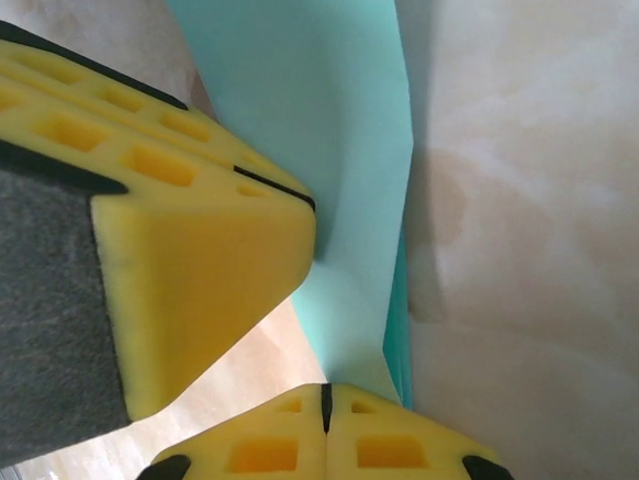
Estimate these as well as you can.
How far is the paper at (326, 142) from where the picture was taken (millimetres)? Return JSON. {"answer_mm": 84}
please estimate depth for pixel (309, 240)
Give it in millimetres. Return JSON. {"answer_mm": 77}
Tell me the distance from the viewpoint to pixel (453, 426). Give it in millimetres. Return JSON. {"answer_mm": 79}
